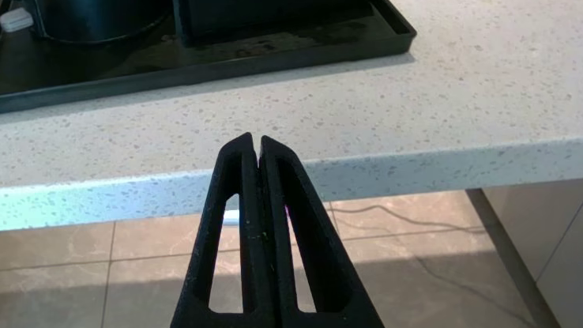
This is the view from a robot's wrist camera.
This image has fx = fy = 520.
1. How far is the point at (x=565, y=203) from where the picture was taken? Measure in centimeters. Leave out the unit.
109.8
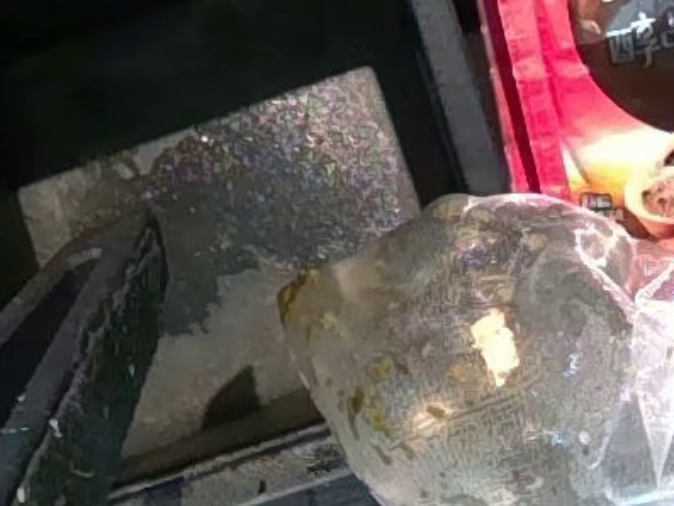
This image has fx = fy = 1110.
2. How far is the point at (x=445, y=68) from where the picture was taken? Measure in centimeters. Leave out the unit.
12.9
